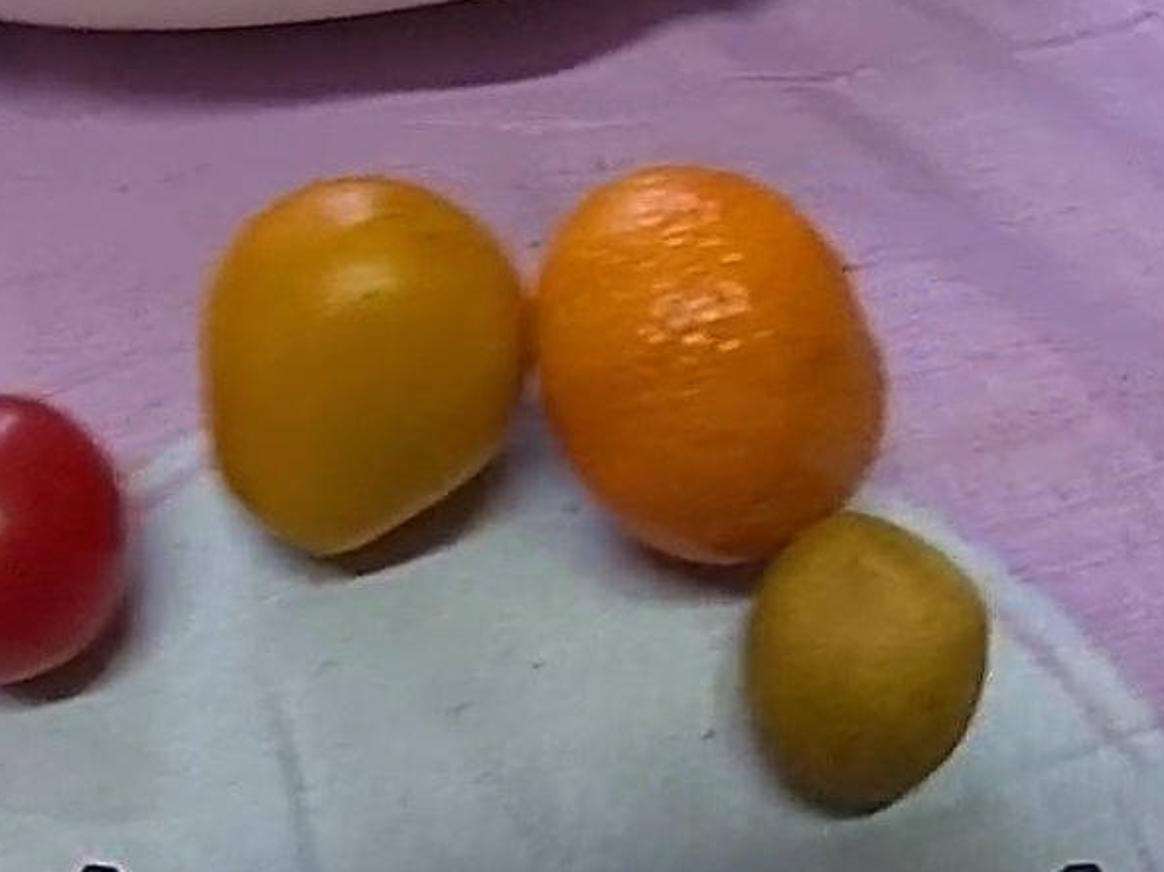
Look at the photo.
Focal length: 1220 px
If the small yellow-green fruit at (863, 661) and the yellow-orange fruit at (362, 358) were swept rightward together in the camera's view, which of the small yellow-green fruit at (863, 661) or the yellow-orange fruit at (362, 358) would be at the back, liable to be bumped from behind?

The yellow-orange fruit.

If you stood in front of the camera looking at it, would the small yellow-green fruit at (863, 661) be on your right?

No.

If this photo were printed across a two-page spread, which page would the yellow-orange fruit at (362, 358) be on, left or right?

Left.

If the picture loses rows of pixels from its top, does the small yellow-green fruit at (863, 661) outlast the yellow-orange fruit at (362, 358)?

Yes.

